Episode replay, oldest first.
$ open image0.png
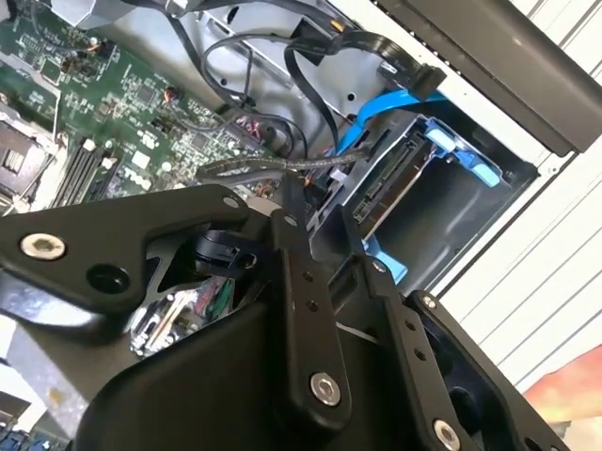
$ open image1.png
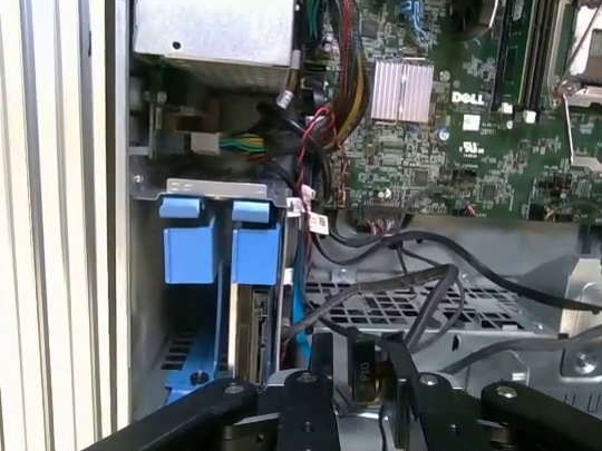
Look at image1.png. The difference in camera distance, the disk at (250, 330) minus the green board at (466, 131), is -4.6 in.
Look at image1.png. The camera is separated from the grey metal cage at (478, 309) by 12.6 in.
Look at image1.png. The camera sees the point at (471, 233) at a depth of 14.4 in.
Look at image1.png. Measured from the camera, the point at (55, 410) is 14.7 in away.
